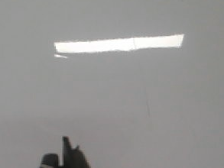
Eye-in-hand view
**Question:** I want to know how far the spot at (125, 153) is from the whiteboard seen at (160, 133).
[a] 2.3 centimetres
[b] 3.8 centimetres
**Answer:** [b]

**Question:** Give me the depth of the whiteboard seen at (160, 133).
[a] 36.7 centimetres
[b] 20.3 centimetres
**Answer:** [a]

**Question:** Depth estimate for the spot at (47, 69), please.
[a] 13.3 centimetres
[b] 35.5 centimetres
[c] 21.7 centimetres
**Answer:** [b]

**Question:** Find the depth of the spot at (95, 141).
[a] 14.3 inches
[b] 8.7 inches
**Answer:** [a]

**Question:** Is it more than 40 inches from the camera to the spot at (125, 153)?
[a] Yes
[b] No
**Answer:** [b]

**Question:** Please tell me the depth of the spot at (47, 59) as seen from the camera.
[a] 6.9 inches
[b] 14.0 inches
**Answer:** [b]

